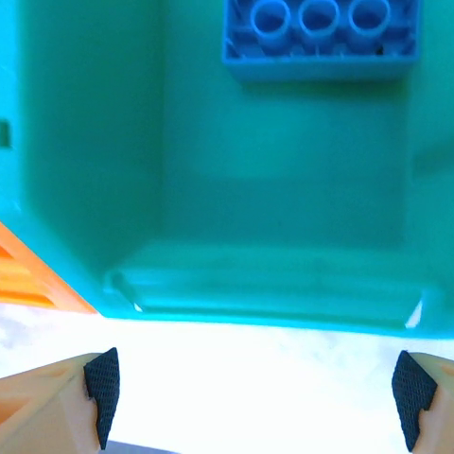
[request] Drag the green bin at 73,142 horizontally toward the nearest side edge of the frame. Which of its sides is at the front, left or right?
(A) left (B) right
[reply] (A) left
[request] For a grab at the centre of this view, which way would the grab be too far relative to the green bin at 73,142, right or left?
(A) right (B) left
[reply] (A) right
